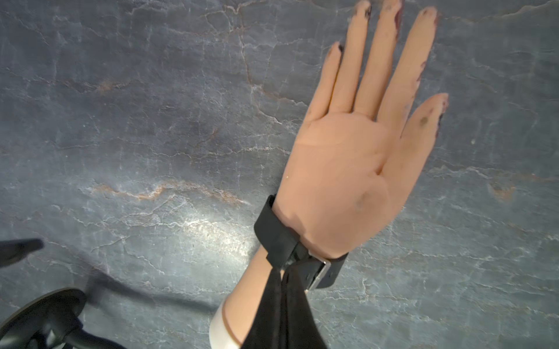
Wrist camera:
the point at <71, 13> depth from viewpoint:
20 centimetres.
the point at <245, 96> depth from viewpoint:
18 centimetres.
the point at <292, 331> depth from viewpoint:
6 centimetres.
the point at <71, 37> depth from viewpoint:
20 centimetres.
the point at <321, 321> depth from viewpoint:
19 centimetres.
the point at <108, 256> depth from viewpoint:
22 centimetres.
